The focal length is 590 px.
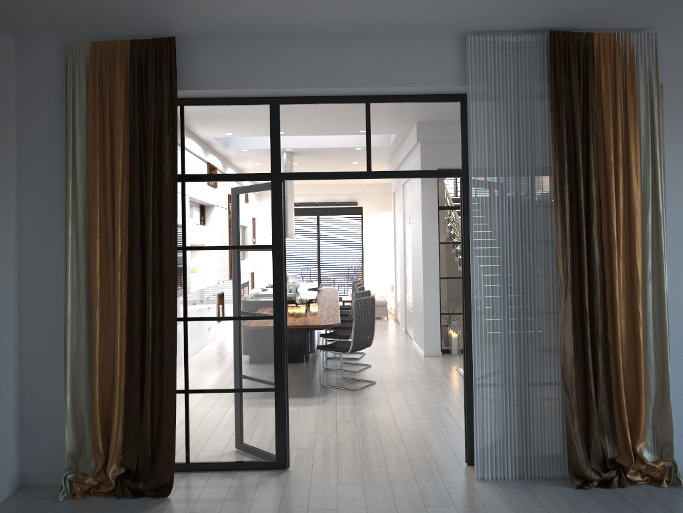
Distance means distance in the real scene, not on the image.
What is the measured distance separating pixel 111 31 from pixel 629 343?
4073mm

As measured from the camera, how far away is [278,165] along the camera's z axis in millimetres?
4296

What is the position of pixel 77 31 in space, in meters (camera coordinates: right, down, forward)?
(-1.77, -1.40, 3.96)

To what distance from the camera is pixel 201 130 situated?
4.31 meters

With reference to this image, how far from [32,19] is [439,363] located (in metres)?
6.18

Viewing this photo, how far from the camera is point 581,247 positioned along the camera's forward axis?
3940 mm

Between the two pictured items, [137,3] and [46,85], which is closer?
[137,3]

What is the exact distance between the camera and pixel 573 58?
13.1 feet

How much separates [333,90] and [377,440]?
282 cm

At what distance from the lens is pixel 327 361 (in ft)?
27.0

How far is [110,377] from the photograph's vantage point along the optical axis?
397cm

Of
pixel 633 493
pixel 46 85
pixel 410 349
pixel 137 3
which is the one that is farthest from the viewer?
pixel 410 349

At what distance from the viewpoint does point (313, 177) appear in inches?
169

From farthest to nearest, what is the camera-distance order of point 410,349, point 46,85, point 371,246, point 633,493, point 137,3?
point 371,246, point 410,349, point 46,85, point 633,493, point 137,3

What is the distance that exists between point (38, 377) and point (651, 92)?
183 inches

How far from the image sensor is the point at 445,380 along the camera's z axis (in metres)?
6.98

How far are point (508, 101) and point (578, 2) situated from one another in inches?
29.0

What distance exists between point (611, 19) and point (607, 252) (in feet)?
5.07

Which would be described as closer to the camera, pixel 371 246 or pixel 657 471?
pixel 657 471

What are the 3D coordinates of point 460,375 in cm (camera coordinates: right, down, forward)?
(146, 164, 724)

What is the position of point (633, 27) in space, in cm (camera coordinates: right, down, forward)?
(201, -147, 406)

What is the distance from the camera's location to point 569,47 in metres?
4.00

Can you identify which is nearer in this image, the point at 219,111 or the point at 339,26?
the point at 339,26
